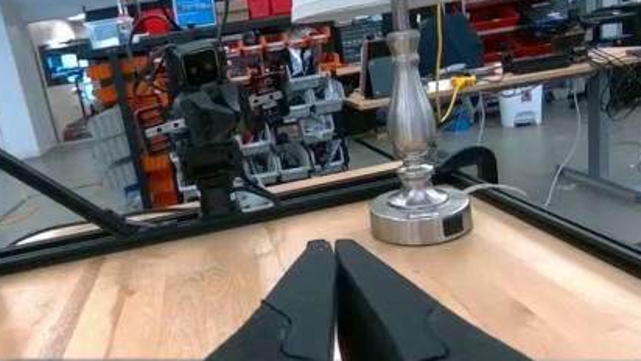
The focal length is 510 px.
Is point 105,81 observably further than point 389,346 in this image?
Yes

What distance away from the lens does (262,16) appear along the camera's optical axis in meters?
2.200

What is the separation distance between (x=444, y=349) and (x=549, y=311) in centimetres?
43.2

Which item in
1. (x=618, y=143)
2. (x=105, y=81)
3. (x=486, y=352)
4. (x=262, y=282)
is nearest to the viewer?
(x=486, y=352)

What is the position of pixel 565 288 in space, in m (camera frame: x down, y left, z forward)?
(0.098, -0.222, 0.478)

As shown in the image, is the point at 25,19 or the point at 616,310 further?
the point at 25,19

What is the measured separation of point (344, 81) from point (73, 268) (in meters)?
2.073

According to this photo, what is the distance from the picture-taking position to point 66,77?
5003mm

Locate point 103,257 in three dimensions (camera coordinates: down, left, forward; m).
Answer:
(0.111, 0.313, 0.701)

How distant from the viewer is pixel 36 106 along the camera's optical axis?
493.2 cm

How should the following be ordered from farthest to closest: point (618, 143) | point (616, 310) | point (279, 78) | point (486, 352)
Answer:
point (618, 143) > point (279, 78) > point (616, 310) > point (486, 352)

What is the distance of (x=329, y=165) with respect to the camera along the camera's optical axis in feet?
7.945

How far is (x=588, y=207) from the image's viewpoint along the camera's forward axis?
2738mm

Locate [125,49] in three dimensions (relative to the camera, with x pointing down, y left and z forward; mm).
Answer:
(-657, 978, 2432)

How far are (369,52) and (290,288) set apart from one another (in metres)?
2.392

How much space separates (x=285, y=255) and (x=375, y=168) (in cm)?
34.8

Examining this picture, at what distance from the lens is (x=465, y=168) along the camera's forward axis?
2.731 feet

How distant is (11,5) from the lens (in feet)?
15.207

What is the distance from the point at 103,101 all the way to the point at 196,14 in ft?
2.704

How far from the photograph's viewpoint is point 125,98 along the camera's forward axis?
2.504m

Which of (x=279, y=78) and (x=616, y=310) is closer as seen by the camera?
(x=616, y=310)

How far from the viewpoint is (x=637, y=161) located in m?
3.314

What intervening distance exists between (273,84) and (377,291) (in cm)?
226.7
